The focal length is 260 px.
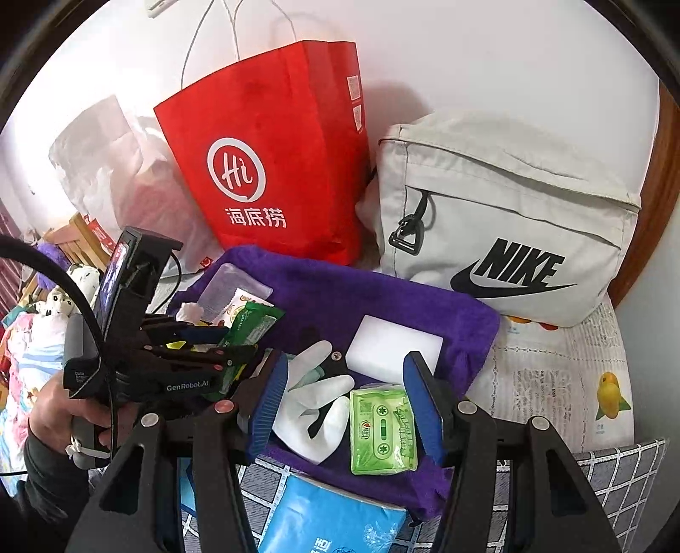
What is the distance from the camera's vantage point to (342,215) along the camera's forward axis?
274 millimetres

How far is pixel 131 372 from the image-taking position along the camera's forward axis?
0.11m

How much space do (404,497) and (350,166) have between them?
1.008 ft

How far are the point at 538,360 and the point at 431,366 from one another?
0.460 feet

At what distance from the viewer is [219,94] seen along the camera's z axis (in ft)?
0.59

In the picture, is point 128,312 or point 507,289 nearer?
point 128,312

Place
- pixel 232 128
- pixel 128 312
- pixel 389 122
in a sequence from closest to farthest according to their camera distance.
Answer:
pixel 128 312, pixel 232 128, pixel 389 122

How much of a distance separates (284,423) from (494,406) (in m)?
0.20

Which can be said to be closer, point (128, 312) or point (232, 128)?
point (128, 312)

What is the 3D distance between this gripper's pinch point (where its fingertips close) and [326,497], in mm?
104

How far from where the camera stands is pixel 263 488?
0.606 feet

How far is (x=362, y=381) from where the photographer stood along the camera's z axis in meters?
0.24

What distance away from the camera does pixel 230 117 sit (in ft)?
0.65

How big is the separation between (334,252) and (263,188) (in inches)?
4.33

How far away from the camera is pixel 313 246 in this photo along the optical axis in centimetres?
30.2

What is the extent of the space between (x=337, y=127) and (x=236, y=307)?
23.2cm

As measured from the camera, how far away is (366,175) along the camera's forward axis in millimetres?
302

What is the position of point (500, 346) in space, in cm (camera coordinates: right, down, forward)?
(17.0, 6.3, 24.6)

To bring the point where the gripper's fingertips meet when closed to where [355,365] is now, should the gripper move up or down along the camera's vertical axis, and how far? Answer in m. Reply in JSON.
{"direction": "down", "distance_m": 0.033}

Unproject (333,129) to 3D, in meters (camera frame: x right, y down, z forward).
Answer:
(-0.011, -0.147, 0.208)

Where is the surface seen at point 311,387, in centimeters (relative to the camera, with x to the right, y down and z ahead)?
(-3.0, 8.6, 21.8)

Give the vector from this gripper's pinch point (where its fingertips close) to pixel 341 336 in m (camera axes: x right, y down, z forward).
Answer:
(-0.005, 0.014, 0.147)

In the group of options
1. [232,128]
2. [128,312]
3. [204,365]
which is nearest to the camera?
[128,312]

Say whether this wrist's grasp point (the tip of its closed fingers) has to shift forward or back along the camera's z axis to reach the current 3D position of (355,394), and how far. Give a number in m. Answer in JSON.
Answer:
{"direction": "forward", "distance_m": 0.079}

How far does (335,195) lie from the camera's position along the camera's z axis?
0.815ft

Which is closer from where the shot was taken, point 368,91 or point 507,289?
point 507,289

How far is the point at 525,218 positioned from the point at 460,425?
0.690 ft
